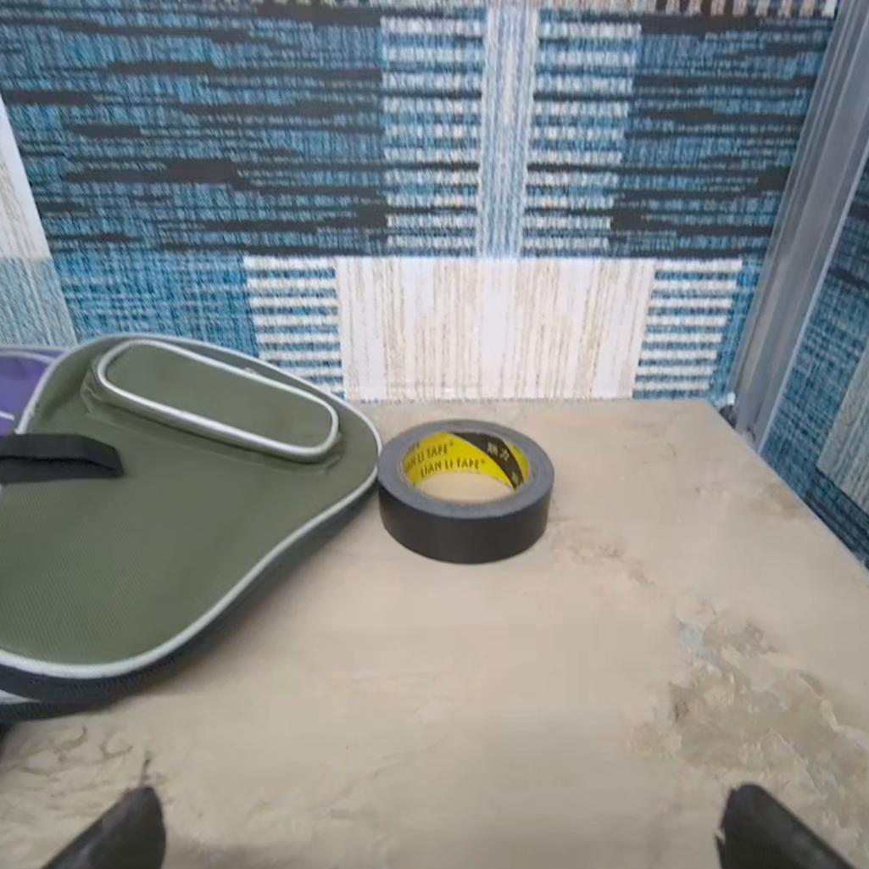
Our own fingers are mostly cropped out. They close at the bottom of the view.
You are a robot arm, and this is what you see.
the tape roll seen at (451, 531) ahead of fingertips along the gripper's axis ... 21 cm
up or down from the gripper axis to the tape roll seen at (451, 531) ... down
